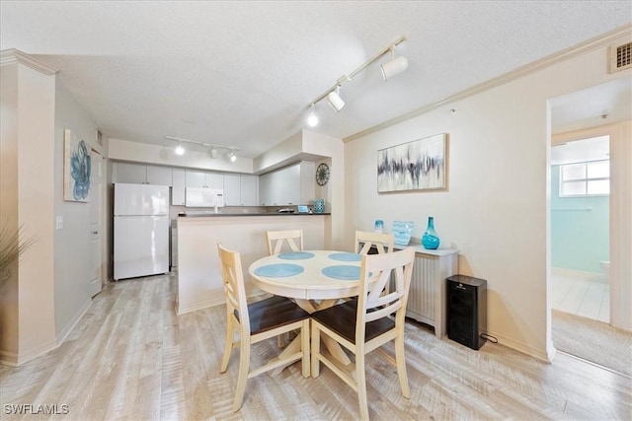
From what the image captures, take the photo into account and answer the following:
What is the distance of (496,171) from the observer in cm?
203

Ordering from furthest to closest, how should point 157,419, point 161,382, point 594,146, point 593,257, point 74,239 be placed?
1. point 593,257
2. point 594,146
3. point 74,239
4. point 161,382
5. point 157,419

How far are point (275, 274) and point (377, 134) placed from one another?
2.38 metres

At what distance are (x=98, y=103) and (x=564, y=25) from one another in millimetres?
4017

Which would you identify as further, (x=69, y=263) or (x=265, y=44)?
(x=69, y=263)

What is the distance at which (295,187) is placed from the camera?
401 centimetres

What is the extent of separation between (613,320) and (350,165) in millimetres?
3194

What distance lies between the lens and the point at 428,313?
7.07 ft

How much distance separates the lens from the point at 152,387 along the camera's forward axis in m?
1.47

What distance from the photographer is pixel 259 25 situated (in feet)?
4.64

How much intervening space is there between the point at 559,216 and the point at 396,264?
4.66 meters

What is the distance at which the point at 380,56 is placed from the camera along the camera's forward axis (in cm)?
168

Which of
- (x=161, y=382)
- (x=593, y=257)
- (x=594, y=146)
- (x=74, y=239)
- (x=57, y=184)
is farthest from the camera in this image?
(x=593, y=257)

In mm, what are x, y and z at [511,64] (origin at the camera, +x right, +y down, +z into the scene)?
(1511, -1132, 1779)

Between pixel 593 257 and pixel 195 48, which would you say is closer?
pixel 195 48

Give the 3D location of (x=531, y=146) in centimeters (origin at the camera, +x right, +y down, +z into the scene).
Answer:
(172, -51, 183)

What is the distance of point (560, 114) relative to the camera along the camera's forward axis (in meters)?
2.01

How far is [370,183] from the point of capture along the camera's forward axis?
10.6ft

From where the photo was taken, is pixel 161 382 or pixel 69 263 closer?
pixel 161 382

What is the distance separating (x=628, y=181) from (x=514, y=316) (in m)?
1.70

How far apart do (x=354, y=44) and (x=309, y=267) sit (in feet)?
5.32

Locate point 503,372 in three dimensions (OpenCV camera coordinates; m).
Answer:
(1.31, 1.14, 1.61)

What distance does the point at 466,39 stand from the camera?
152 centimetres
